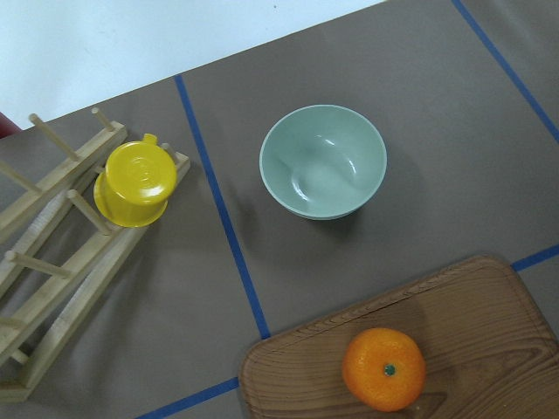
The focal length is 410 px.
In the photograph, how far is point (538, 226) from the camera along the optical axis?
439 mm

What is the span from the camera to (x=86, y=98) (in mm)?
687

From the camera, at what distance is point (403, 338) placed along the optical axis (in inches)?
13.93

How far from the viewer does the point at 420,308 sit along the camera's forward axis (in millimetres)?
408

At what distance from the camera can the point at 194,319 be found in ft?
1.43

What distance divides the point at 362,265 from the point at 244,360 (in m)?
0.16

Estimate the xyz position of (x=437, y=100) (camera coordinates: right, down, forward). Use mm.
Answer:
(197, -139, 509)

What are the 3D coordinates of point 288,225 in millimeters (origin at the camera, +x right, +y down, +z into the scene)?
(10, 16, 466)

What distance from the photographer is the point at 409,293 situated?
0.41m

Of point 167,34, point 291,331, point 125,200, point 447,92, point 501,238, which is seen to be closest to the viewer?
point 125,200

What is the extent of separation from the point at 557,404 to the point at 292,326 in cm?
25.4

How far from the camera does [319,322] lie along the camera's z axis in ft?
1.35

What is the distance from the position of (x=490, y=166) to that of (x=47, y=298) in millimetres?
488

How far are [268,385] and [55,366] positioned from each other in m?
0.23

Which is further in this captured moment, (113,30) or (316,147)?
(113,30)

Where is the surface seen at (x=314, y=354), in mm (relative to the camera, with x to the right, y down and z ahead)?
(33, 141, 400)

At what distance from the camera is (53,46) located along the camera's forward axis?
750 millimetres

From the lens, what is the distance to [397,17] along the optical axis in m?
0.56

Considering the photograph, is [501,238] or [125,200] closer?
[125,200]

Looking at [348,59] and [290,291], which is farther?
[348,59]

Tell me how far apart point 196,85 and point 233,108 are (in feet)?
0.21

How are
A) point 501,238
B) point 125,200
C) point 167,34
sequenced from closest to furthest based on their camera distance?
point 125,200 < point 501,238 < point 167,34

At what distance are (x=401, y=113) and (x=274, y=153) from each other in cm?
17.5
